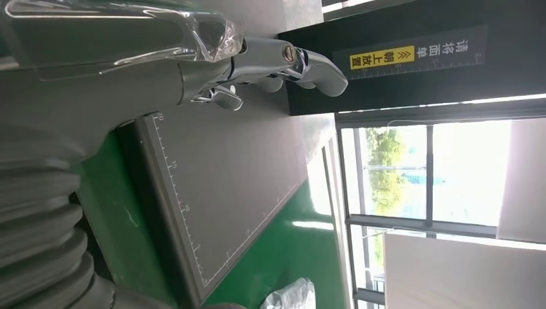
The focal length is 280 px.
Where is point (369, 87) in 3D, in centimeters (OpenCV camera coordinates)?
(14.8, -9.9, 42.4)

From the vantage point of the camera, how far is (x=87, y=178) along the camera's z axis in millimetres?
209

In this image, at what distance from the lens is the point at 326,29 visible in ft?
1.408

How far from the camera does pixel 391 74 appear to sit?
0.407m

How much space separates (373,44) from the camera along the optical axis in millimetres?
407

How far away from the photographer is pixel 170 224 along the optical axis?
0.245m

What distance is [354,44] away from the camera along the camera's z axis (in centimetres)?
41.8

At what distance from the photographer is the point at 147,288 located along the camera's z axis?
0.818ft

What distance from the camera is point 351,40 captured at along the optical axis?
0.418 meters

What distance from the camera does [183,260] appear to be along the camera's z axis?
25.5 centimetres
